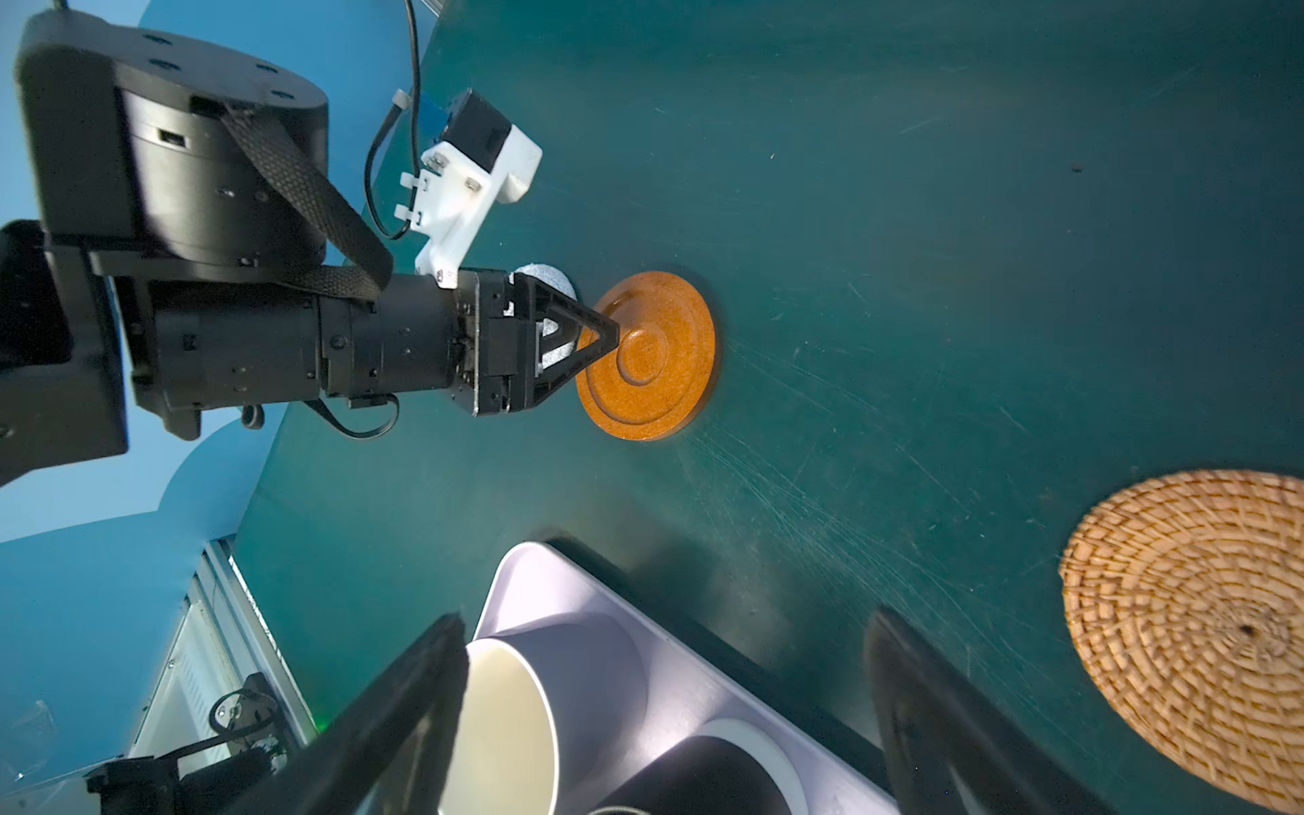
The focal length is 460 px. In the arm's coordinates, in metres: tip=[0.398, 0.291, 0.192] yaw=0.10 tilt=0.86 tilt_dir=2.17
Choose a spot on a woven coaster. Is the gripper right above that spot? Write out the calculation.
Woven coaster: pixel (1184, 558)
Spot straight below the gripper: (809, 557)
Offset right in the picture ≈ 0.142 m
Offset up in the picture ≈ 0.006 m
Picture right, in the arm's axes = (cos(yaw), sin(yaw)) = (cos(0.10), sin(0.10)) = (0.995, 0.100)
Picture up, in the arm's axes = (-sin(yaw), cos(yaw)) = (-0.100, 0.995)
Move = offset right × picture right + offset up × picture up = 0.142 × (0.995, 0.100) + 0.006 × (-0.100, 0.995) = (0.141, 0.020) m
Goal = tip + move = (0.398, 0.291) + (0.141, 0.020) = (0.539, 0.311) m
Length of the move = √(0.141² + 0.020²) = 0.142 m
Lined up (within 0.02 m)? 0.142 ≥ 0.02, so no
